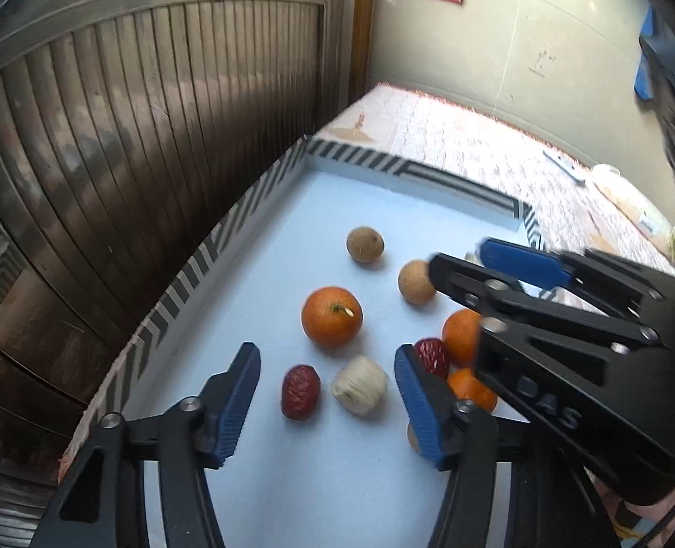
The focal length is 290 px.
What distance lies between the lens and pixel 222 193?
0.373 metres

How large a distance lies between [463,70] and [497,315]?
80.1 centimetres

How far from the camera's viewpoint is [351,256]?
7.97 inches

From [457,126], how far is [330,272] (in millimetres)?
396

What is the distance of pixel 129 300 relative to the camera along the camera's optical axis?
25.0 centimetres

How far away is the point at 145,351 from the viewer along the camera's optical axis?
11.9 cm

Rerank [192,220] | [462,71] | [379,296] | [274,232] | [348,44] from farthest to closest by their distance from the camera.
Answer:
[462,71] → [348,44] → [192,220] → [274,232] → [379,296]

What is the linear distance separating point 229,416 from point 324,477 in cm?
8.0

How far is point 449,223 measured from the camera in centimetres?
23.7

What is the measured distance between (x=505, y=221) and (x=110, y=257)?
38.0 centimetres

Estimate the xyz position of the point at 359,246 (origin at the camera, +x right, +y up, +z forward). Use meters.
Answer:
(0.014, 0.018, 0.185)

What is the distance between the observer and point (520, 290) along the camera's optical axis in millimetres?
92

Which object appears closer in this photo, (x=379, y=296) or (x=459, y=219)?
(x=379, y=296)

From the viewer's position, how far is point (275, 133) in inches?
18.05

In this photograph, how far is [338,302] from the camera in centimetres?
14.1

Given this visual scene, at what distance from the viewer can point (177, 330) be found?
14.3cm

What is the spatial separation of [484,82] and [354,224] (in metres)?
0.715

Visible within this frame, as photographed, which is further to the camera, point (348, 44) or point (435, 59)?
point (435, 59)

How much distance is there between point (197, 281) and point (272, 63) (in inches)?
15.66

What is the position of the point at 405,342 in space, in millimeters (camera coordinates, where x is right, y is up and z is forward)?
(41, -40, 165)

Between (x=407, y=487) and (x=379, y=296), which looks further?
(x=379, y=296)

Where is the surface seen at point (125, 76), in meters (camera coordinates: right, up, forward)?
(-0.182, 0.176, 0.151)

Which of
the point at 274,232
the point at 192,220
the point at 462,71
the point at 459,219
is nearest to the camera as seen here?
the point at 274,232
